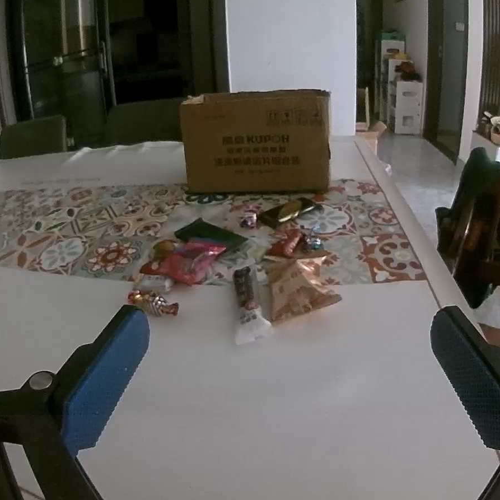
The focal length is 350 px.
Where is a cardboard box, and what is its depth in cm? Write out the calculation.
Pixel: (246, 141)
Edge pixels: (183, 141), (329, 140)
Size in the image = √((329 − 183)² + (141 − 140)²) = 146 px
True size ≈ 22.6 cm
Depth = focal length × true size ÷ size in the image = 350 × 22.6 ÷ 146 = 54.2 cm
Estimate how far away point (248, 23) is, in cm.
140.8
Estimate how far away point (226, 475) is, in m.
0.172
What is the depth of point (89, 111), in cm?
170.1
